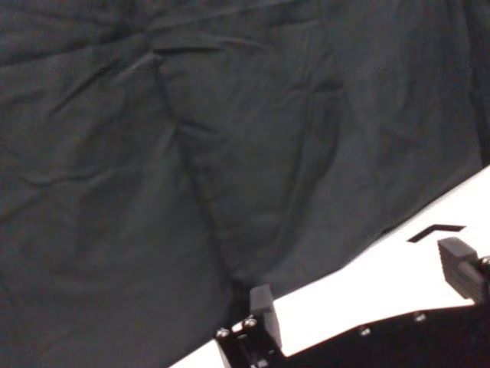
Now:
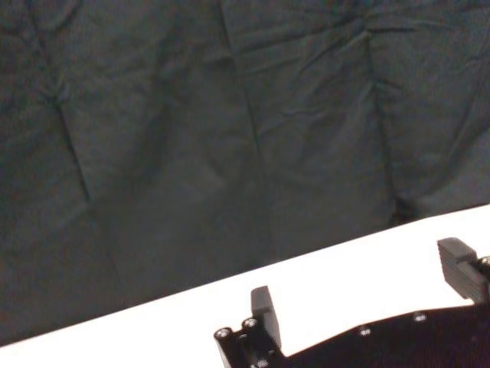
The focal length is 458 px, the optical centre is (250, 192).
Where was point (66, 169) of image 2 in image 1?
out of view
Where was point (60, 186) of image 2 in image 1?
out of view
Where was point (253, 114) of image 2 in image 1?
out of view
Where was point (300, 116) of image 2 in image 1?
[64, 185]
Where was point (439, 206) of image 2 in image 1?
[286, 282]
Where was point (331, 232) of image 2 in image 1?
[146, 357]
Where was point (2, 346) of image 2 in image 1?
out of view
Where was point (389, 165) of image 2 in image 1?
[214, 238]
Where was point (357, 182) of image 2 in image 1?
[175, 271]
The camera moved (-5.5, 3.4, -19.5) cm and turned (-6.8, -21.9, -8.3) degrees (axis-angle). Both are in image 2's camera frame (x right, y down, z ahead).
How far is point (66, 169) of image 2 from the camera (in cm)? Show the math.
Match in image 1: out of view, so can't triangulate
Depth by eye ≈ 51.6 cm
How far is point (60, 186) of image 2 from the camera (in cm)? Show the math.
Match in image 1: out of view, so can't triangulate
Depth by eye ≈ 51.9 cm
